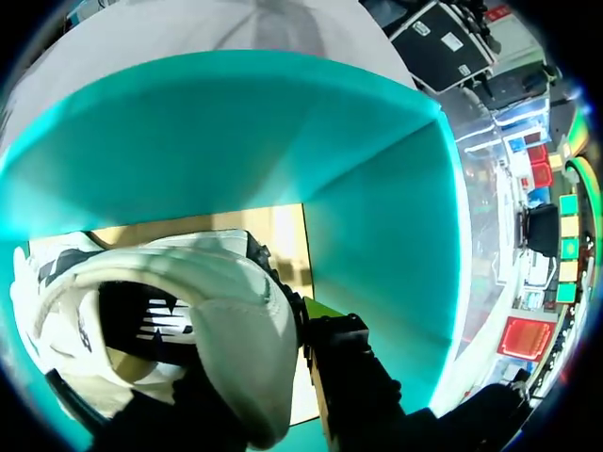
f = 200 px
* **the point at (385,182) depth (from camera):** 0.076 m
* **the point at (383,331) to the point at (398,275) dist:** 0.035 m
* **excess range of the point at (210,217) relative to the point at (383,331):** 0.064 m
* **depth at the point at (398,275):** 0.075 m
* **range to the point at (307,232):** 0.167 m
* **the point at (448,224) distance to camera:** 0.050 m
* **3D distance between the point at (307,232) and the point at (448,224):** 0.124 m
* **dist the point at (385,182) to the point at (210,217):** 0.128 m
